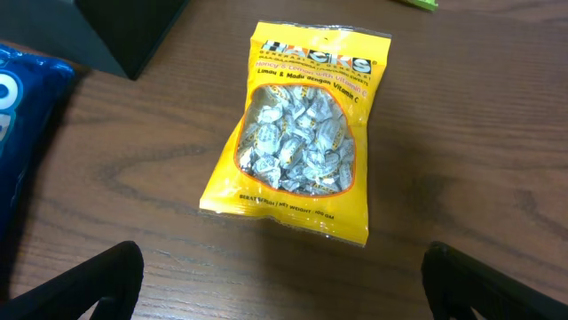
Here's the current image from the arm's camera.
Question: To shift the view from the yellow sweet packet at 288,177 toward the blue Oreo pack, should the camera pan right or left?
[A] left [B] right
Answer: A

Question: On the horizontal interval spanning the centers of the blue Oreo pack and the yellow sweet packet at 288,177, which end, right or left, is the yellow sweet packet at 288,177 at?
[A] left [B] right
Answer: B

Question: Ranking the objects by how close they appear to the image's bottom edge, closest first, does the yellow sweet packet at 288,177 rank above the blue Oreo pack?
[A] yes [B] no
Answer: A

